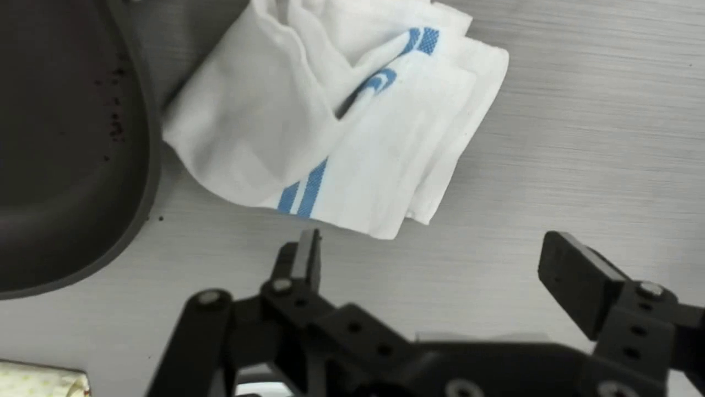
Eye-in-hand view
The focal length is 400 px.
Query: Distance between the black pan seen at (66, 149) and the spot at pixel (596, 176) please
[A] 67.0 cm [B] 116.6 cm [C] 22.1 cm [D] 38.5 cm
Result: [D] 38.5 cm
Query: The spot at pixel (640, 108) is less than 20 cm from camera, true?
[A] No [B] Yes
Result: [A] No
Query: Please report the distance between the lens and the spot at pixel (217, 139).
[A] 101.0 cm [B] 51.5 cm [C] 26.3 cm
Result: [C] 26.3 cm
